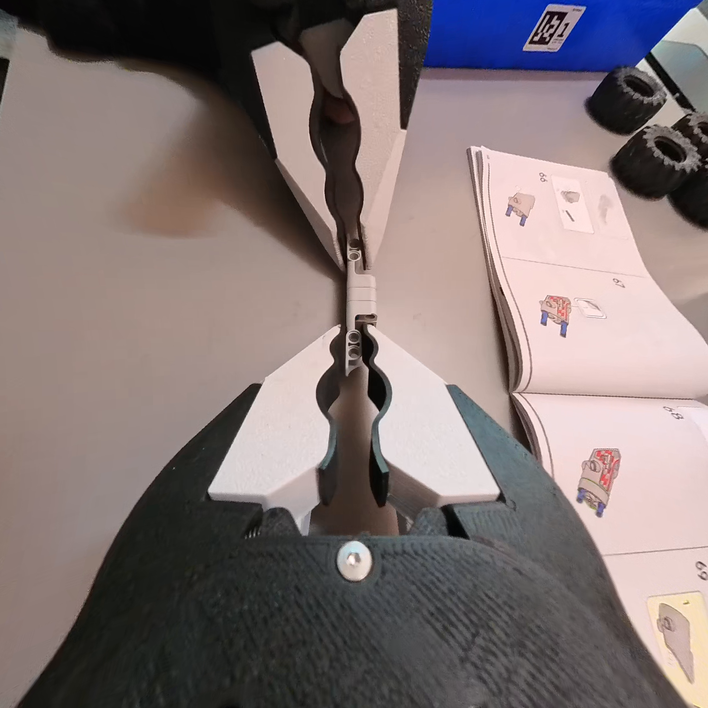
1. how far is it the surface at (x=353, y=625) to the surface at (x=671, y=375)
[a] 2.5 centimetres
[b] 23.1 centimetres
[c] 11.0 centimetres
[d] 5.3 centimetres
b
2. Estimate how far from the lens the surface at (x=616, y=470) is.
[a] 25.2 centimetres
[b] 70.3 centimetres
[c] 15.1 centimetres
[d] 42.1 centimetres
c
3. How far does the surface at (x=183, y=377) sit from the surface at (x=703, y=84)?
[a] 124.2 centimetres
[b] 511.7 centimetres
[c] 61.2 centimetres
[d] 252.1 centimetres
c
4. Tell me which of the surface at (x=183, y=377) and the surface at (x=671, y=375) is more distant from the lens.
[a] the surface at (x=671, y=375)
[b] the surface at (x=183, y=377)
a
